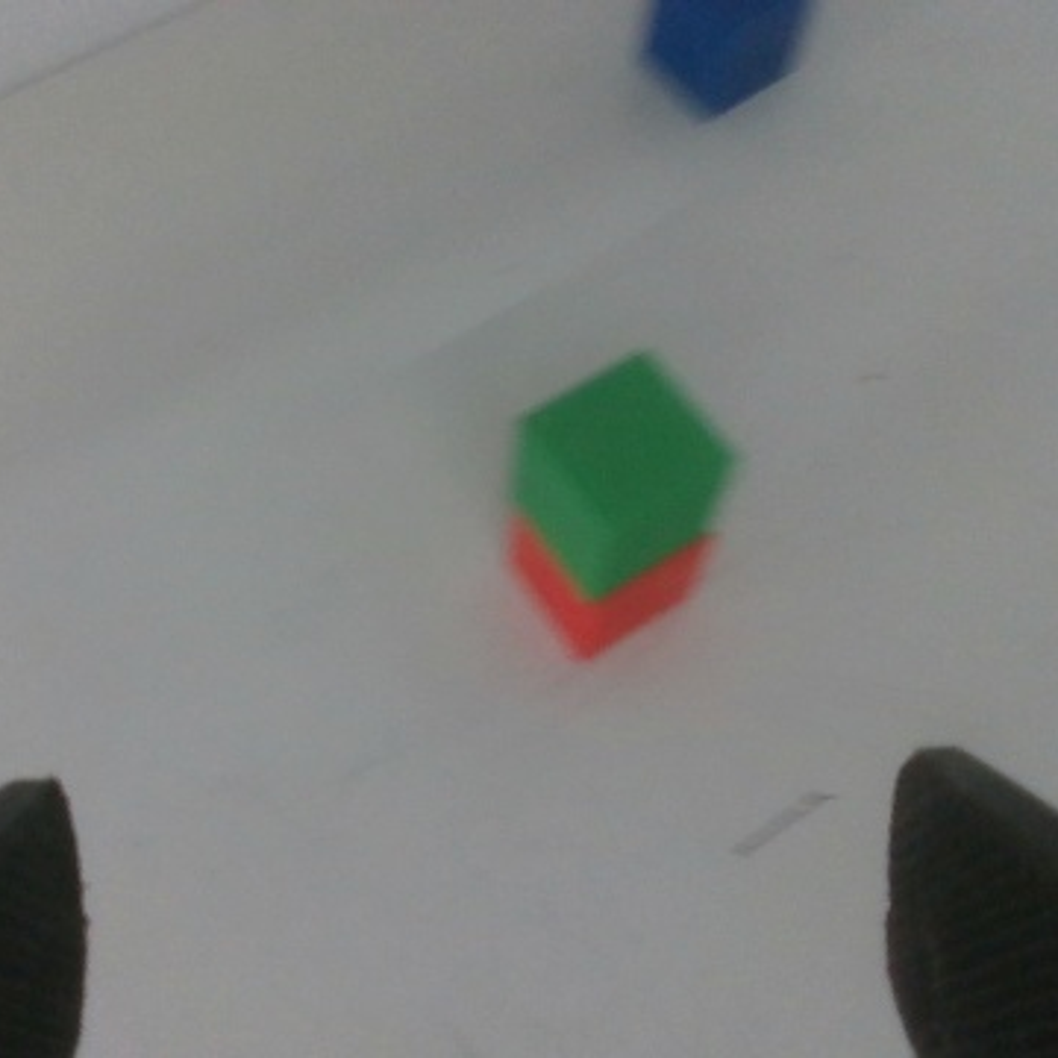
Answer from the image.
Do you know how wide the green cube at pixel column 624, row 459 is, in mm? 65 millimeters.
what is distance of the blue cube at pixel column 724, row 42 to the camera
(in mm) 563 millimeters.
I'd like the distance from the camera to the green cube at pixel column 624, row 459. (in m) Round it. 0.41 meters.
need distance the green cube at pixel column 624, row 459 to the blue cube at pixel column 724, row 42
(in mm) 251 millimeters.
